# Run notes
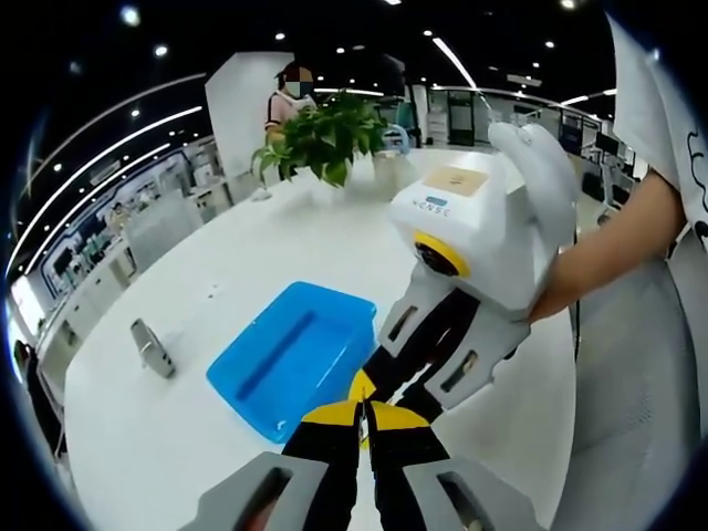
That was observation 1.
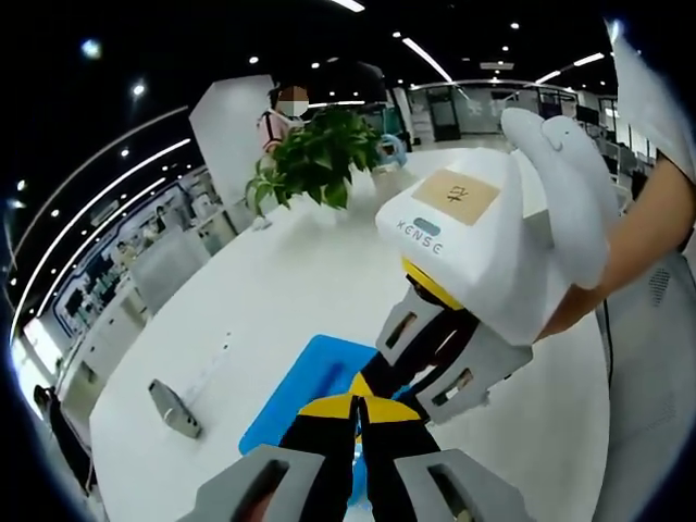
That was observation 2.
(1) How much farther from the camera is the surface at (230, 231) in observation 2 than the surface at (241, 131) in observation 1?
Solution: 0.749 m
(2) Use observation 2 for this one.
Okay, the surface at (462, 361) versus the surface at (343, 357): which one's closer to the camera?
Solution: the surface at (462, 361)
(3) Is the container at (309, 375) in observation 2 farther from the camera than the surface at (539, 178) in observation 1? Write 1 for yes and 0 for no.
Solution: 1
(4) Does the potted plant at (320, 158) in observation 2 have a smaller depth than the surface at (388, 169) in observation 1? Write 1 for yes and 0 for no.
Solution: 1
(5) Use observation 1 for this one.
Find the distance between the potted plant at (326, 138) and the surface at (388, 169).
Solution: 0.183 m
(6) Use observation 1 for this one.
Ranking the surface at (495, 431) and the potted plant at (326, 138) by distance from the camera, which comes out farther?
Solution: the potted plant at (326, 138)
